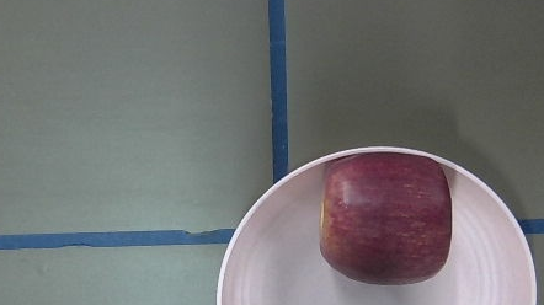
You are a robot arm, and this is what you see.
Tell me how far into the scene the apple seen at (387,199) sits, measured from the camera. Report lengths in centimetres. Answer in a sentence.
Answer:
The camera sees the apple seen at (387,199) at a depth of 29.2 centimetres.
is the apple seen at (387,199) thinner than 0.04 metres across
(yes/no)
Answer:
No.
